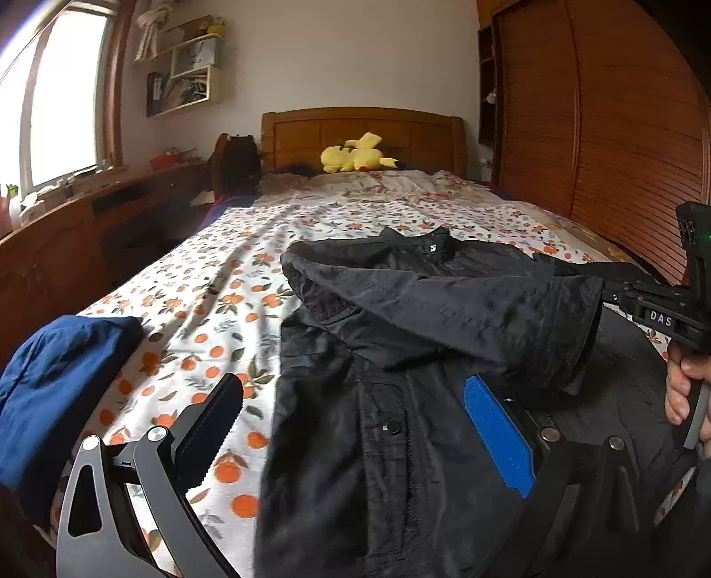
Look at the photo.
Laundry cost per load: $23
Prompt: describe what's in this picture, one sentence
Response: A bedroom where a black jacket is spread on a bed with a fruit-patterned sheet, with gripper jaws in the foreground and a hand holding a black device at the right.

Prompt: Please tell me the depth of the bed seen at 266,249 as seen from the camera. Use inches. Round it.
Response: 23

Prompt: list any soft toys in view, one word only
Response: Pikachu

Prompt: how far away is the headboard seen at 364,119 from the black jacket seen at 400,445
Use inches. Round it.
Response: 78

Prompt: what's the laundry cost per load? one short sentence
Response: The laundry cost is $23 per load.

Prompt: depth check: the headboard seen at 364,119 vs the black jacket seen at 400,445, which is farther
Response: headboard

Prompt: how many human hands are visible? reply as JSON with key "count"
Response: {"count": 1}

